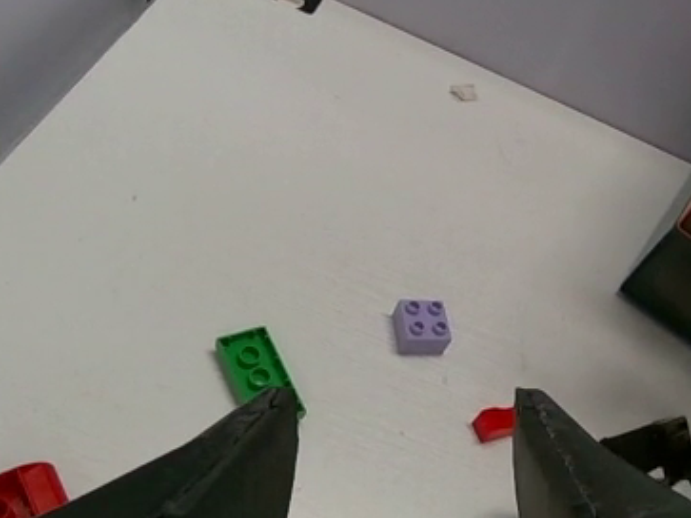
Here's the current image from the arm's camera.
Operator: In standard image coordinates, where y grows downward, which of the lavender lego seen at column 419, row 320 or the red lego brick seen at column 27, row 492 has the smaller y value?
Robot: the lavender lego
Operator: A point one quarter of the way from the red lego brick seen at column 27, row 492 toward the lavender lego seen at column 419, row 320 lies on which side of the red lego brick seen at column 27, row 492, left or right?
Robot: right
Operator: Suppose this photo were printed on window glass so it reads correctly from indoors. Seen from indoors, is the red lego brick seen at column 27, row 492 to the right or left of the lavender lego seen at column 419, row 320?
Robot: left
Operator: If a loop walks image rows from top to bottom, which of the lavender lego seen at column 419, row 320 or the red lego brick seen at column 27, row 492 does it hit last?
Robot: the red lego brick
